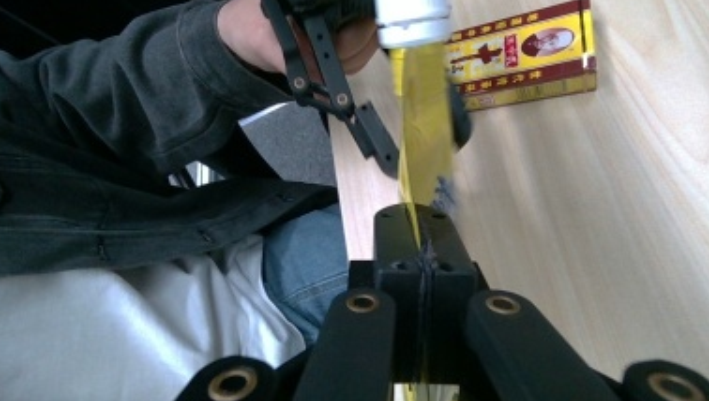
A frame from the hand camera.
1. What's the distance from my viewpoint to the spot at x=452, y=313, in inches?
~3.1 inches
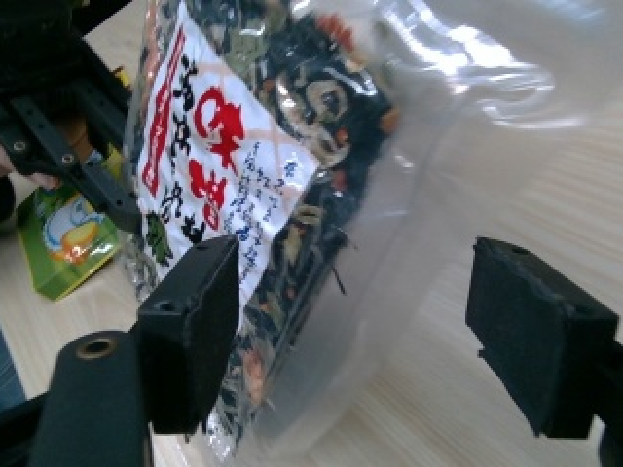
2. What's the distance from my viewpoint to the spot at x=466, y=432, in inches?
~6.9 inches
